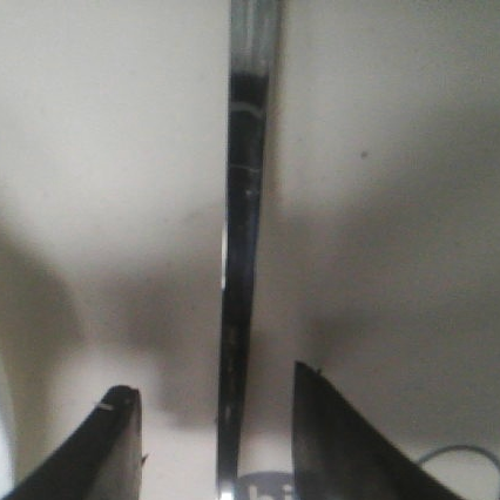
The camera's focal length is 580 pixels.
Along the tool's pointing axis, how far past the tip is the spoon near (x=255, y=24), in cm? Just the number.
2.5
